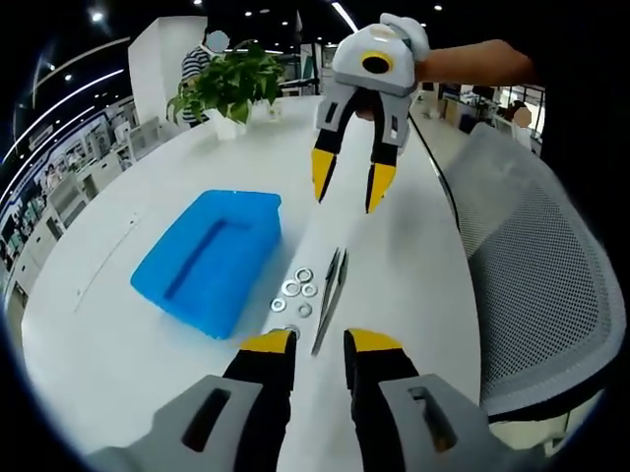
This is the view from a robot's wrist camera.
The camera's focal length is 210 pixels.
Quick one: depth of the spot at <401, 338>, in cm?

16.2

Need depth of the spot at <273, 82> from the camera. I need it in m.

0.489

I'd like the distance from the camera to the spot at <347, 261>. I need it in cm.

23.0

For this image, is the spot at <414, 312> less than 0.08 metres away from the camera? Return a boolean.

false

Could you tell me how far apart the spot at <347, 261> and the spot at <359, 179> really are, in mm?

188

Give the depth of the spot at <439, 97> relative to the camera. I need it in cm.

367.6

